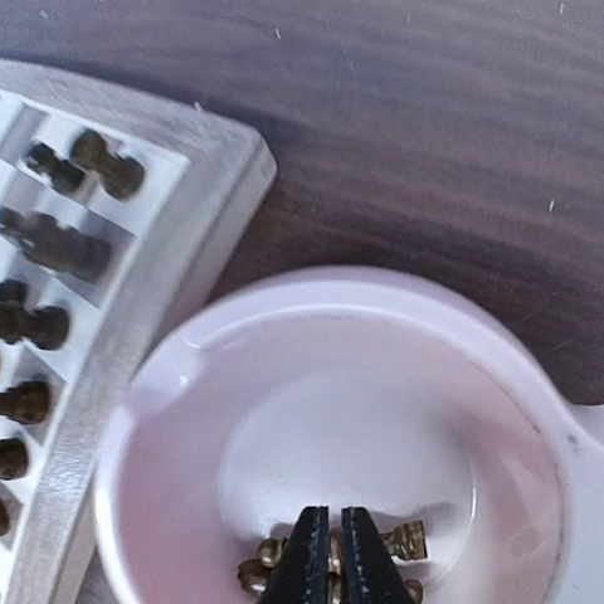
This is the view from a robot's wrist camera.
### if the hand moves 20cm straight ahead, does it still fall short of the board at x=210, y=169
Nope.

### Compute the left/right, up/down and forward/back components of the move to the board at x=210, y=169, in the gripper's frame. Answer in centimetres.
left by 4.3, up by 7.2, forward by 8.7

